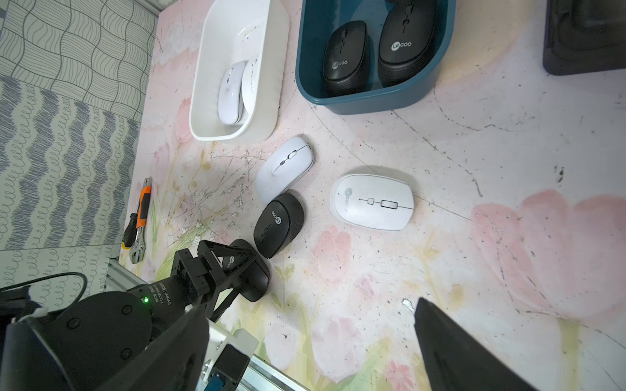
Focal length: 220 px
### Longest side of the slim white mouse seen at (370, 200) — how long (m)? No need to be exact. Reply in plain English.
I'd say 0.09m.

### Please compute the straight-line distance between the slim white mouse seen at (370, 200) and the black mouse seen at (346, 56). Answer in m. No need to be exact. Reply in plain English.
Approximately 0.17m.

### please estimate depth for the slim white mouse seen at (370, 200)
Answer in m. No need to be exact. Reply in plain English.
I'd estimate 0.24m.

